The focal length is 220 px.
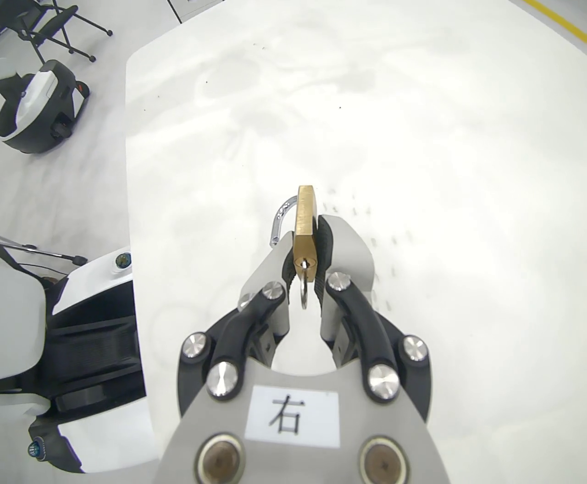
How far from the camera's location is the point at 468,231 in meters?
0.173

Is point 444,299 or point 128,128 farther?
point 128,128

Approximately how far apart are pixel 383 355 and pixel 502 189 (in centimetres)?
20.2

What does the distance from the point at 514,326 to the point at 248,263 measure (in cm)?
21.2

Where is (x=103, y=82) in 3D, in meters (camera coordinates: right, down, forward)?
(-1.811, -1.457, 1.961)

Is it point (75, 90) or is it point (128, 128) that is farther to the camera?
point (75, 90)

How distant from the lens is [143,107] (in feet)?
1.160

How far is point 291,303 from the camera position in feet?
0.620

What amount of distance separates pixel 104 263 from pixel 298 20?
80.7 cm

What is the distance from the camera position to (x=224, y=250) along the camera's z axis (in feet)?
0.737

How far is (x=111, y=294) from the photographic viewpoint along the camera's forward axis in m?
0.634

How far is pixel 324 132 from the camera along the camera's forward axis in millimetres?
241

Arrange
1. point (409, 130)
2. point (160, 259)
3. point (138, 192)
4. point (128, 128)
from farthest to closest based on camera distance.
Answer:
point (128, 128)
point (138, 192)
point (160, 259)
point (409, 130)

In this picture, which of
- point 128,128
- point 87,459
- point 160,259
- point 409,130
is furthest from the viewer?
point 87,459

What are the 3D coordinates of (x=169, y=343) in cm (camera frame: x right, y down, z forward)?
(-11.8, 10.5, 20.8)

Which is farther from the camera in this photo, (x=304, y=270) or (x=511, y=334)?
(x=511, y=334)

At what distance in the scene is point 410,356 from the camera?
0.215ft

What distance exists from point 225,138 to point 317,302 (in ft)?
0.748

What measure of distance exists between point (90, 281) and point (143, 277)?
0.637 meters

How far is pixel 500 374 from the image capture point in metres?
0.139

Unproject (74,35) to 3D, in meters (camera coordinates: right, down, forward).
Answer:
(-2.911, -2.652, 2.532)

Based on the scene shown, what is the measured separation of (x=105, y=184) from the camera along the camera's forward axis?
1451 mm

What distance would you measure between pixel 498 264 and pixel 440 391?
102 mm
